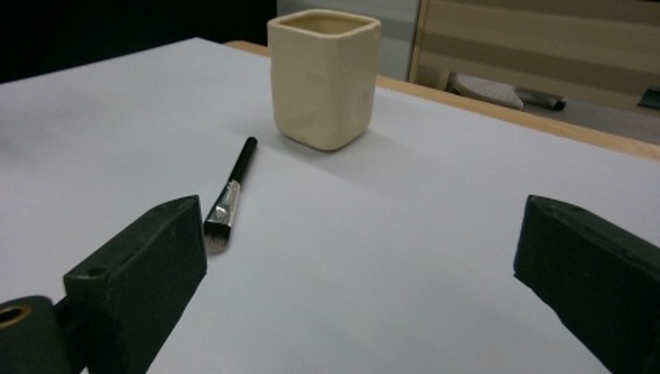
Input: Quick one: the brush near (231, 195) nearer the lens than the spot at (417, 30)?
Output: yep
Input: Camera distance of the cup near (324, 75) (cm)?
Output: It's 26.9 cm away.
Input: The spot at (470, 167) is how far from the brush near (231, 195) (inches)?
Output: roughly 8.4 in
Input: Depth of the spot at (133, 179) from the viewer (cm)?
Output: I'd estimate 28.1 cm.
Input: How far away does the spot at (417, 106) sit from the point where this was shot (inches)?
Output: 16.3 in or so.
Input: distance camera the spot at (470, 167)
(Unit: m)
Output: Estimated at 0.311 m.
